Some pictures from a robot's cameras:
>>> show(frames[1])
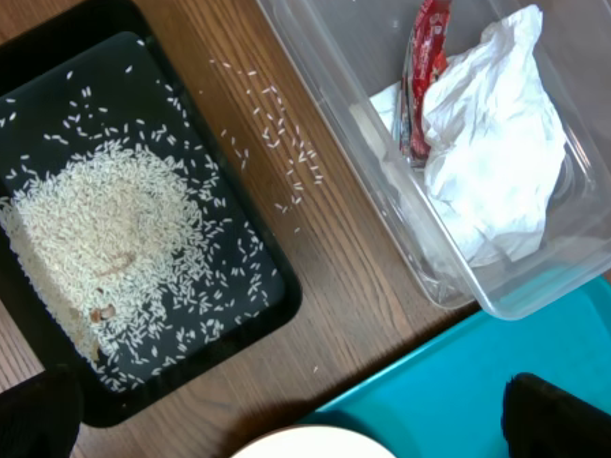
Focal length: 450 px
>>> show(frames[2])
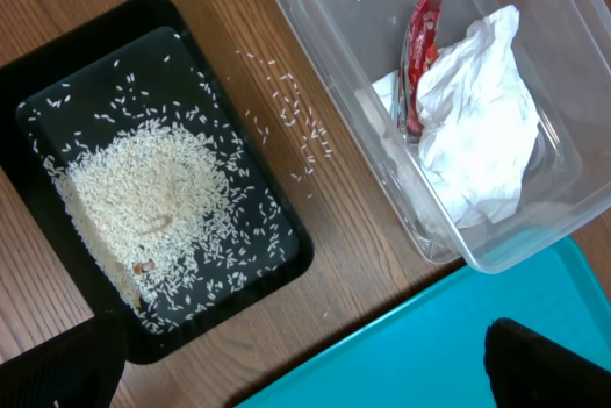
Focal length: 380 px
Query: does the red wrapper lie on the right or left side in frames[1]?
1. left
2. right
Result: 2. right
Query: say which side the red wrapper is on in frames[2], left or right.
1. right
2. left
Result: 1. right
